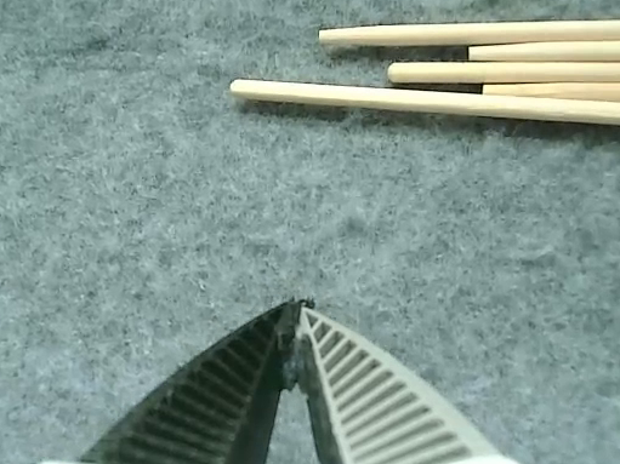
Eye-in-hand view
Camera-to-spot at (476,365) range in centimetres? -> About 14.3 centimeters
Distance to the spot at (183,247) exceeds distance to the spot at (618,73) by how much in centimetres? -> About 2.5 centimeters
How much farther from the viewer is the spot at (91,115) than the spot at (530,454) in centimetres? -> About 4.4 centimeters
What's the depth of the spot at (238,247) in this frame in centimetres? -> About 16.3 centimeters
